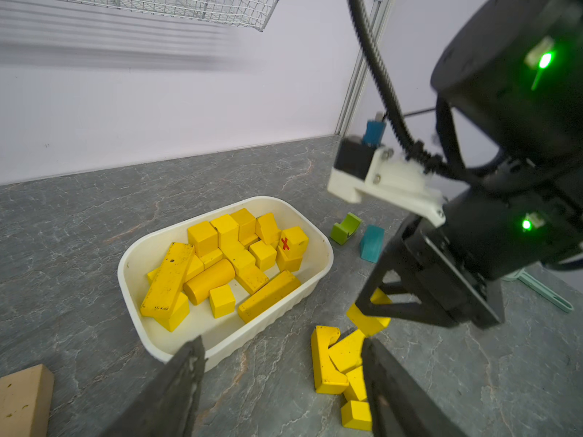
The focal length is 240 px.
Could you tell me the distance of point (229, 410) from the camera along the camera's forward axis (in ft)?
0.797

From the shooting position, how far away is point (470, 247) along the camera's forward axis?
148 millimetres

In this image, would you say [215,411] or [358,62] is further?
[358,62]

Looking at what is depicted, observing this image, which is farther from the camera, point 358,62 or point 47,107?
point 358,62

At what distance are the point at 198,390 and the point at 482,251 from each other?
6.22 inches

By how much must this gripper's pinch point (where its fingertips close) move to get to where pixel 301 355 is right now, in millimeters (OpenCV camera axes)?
(16, 104, 201)

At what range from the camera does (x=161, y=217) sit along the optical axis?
40.7 centimetres

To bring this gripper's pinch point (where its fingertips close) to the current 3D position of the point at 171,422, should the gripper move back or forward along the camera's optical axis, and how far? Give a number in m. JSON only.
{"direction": "back", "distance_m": 0.023}

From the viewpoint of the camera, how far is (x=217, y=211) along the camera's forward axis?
349 millimetres

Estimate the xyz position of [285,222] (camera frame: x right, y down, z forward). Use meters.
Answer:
(-0.011, 0.006, 0.396)

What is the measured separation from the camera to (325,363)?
0.881ft

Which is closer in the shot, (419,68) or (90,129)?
(90,129)

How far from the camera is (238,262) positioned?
334 millimetres

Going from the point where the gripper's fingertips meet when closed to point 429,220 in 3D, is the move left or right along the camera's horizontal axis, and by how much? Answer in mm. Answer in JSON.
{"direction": "right", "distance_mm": 93}

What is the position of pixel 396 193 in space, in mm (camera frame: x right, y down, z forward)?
(72, -17, 176)

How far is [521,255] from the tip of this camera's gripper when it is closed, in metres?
0.136

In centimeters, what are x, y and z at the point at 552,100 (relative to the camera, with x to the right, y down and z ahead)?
(9.3, -4.0, 9.3)

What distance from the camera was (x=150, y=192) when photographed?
0.448 metres

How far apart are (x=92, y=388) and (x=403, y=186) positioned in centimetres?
32.8

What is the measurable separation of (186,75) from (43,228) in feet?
1.213

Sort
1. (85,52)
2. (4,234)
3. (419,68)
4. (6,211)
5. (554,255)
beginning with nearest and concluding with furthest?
1. (554,255)
2. (4,234)
3. (6,211)
4. (85,52)
5. (419,68)

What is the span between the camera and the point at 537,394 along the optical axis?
327 mm

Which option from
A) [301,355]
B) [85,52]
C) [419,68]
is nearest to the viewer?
[301,355]

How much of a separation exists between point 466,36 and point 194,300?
1.052ft

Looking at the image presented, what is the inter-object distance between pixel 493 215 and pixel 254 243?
0.921 ft

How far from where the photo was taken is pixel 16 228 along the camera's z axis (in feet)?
1.087

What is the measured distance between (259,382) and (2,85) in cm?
55.4
